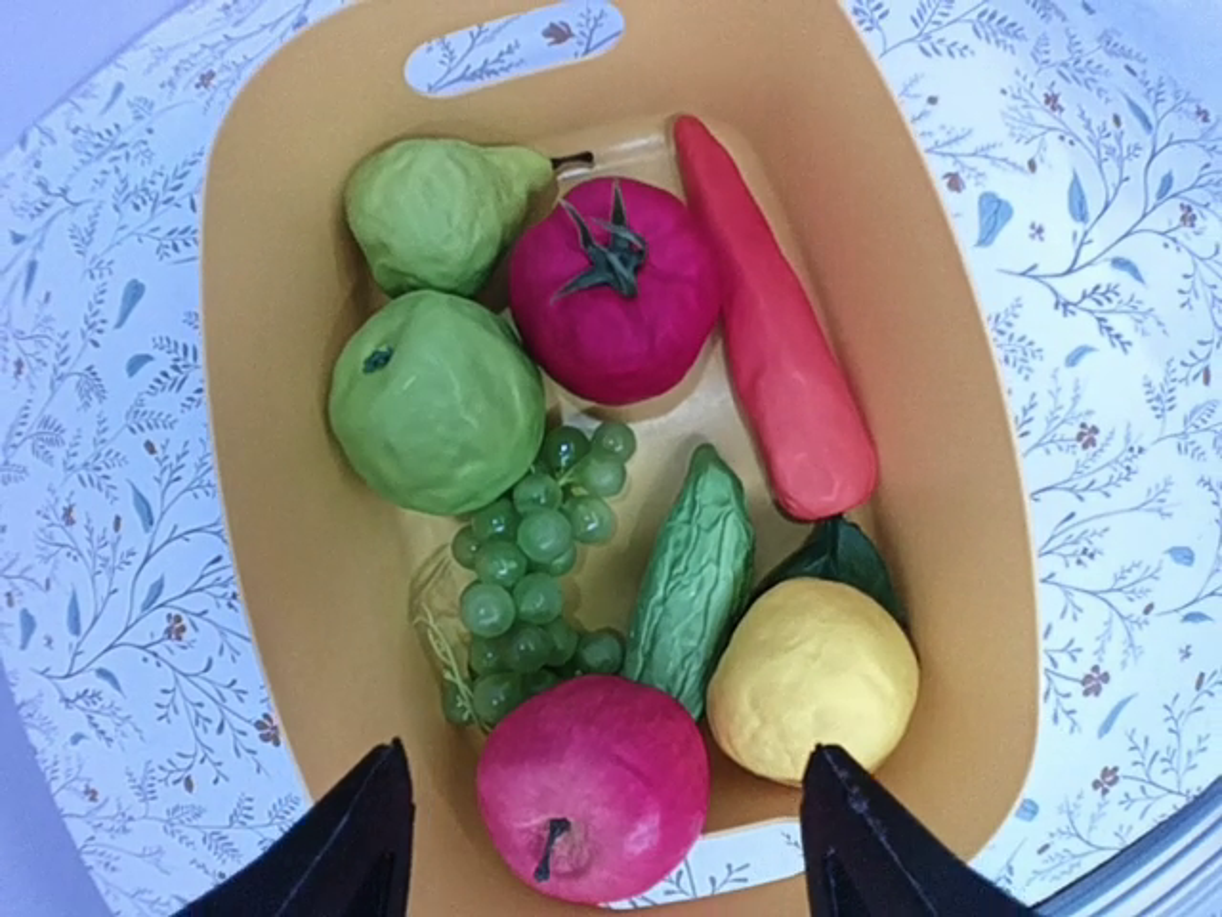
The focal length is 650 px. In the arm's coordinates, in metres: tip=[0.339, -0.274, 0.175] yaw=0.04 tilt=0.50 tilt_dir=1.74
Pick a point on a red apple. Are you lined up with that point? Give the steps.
Red apple: pixel (592, 778)
Where the gripper would land: (635, 614)
Gap right in the image: about -0.009 m
Gap up in the image: about -0.036 m
Image right, in the arm's axes = (cos(yaw), sin(yaw)) = (cos(0.04), sin(0.04)) = (0.999, 0.040)
Image up, in the arm's axes = (-sin(yaw), cos(yaw)) = (-0.040, 0.999)
Move = gap right * image right + gap up * image up = -0.009 * (0.999, 0.040) + (-0.036) * (-0.040, 0.999) = (-0.008, -0.036) m
Target = tip + move = (0.339, -0.274) + (-0.008, -0.036) = (0.331, -0.310) m
Distance to move = sqrt((-0.008)^2 + (-0.036)^2) = 0.037 m
Lined up (within 0.02 m)? 0.037 >= 0.02, so no
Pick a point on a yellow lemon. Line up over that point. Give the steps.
Yellow lemon: pixel (816, 667)
Where the gripper would land: (635, 614)
Gap right in the image: about 0.058 m
Gap up in the image: about -0.011 m
Image right, in the arm's axes = (cos(yaw), sin(yaw)) = (cos(0.04), sin(0.04)) = (0.999, 0.040)
Image up, in the arm's axes = (-sin(yaw), cos(yaw)) = (-0.040, 0.999)
Move = gap right * image right + gap up * image up = 0.058 * (0.999, 0.040) + (-0.011) * (-0.040, 0.999) = (0.058, -0.009) m
Target = tip + move = (0.339, -0.274) + (0.058, -0.009) = (0.397, -0.283) m
Distance to move = sqrt(0.058^2 + (-0.009)^2) = 0.059 m
Lined up before the move (within 0.02 m)? 0.059 >= 0.02, so no
